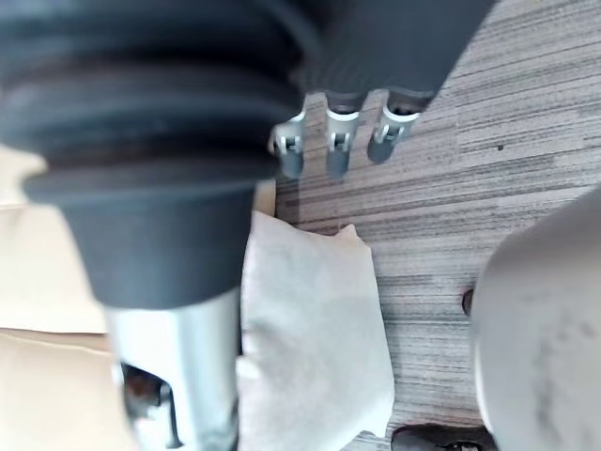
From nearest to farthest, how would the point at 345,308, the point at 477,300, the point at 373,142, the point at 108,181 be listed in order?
1. the point at 108,181
2. the point at 477,300
3. the point at 373,142
4. the point at 345,308

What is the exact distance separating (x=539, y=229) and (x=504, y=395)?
74 mm

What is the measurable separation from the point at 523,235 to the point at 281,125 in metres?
0.087

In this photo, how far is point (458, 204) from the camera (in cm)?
49.1

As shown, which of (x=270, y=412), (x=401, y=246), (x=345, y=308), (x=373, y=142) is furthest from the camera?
(x=401, y=246)

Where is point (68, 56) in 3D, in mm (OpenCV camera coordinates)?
(-32, -26, 40)

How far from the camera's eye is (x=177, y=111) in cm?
4.4

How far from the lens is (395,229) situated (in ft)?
1.755

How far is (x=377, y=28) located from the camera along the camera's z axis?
2.29 inches

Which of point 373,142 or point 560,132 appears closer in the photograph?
point 373,142

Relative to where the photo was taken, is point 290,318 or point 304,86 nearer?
point 304,86

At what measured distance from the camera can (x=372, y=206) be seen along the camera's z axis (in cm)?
55.7

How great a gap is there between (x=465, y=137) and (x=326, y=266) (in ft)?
1.195

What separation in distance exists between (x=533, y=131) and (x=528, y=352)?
1.770 ft

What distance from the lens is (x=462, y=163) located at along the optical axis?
49.8 centimetres

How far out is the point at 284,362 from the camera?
277 mm

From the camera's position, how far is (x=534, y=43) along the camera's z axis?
18.61 inches

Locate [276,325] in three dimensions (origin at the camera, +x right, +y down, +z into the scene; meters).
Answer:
(-0.016, 0.088, 0.278)

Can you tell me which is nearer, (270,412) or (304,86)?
(304,86)

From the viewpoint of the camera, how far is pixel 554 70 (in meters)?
0.456

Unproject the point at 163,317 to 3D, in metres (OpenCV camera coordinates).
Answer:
(-0.025, 0.016, 0.054)

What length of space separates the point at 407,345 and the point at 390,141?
478mm

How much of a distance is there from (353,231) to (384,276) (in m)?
0.105
